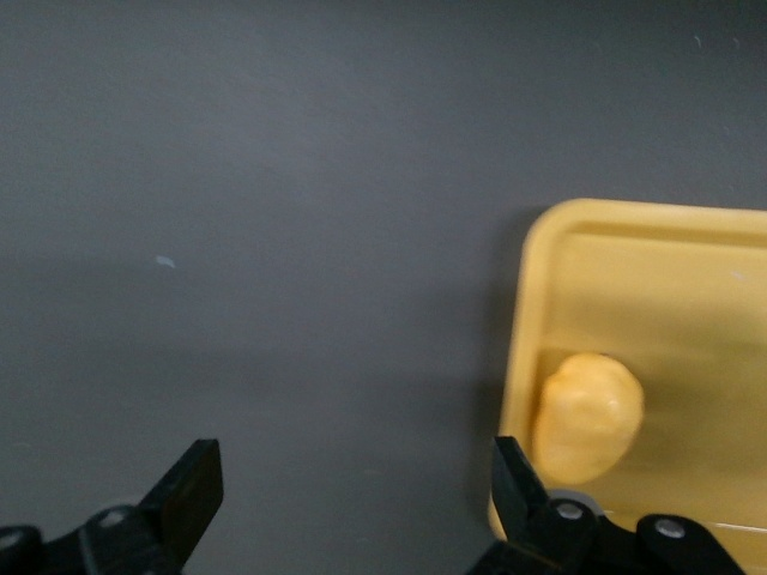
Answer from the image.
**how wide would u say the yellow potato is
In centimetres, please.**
6.4

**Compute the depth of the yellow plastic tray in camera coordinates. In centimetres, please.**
31.8

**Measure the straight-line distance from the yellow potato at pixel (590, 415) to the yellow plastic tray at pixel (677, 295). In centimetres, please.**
10.8

